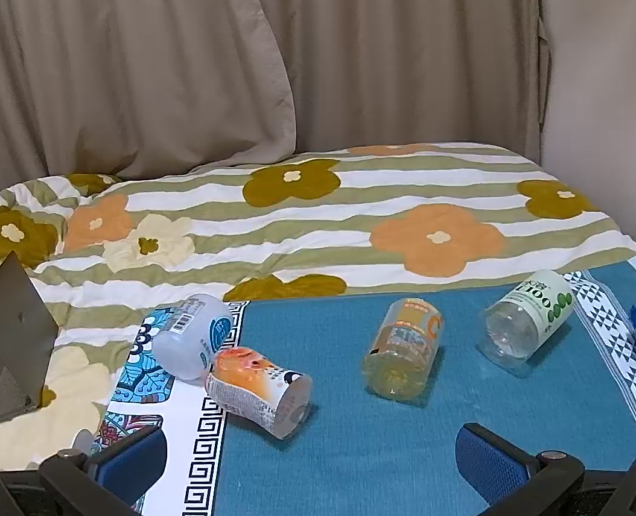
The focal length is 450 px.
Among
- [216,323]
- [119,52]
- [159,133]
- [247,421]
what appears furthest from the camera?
[159,133]

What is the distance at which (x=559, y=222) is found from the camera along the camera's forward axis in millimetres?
958

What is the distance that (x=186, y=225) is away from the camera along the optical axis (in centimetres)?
113.9

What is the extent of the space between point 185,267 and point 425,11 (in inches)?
44.56

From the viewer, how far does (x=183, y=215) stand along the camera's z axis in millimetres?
1173

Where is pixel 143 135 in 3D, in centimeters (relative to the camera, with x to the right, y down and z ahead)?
(-60.9, -44.9, 147.5)

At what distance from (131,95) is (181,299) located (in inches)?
34.67

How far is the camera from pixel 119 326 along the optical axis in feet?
2.71

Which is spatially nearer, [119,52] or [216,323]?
[216,323]

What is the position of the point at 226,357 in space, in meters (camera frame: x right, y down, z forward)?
(-0.079, 0.085, 0.377)

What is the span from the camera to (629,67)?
0.91 metres

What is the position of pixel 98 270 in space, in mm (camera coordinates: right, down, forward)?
(-525, 17, 990)

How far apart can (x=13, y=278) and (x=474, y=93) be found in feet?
4.97

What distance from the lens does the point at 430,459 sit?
1.102ft

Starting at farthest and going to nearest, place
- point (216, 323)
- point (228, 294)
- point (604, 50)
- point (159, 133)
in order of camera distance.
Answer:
point (159, 133) → point (604, 50) → point (228, 294) → point (216, 323)

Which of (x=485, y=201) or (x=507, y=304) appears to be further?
(x=485, y=201)

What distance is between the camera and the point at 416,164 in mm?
1252

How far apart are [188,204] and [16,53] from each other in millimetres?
912

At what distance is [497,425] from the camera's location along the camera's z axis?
355mm

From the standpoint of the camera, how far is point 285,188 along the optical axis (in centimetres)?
119.2

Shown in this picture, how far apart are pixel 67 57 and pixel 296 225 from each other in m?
1.03

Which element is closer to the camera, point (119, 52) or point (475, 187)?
point (475, 187)

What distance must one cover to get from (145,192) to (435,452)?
1.17 m
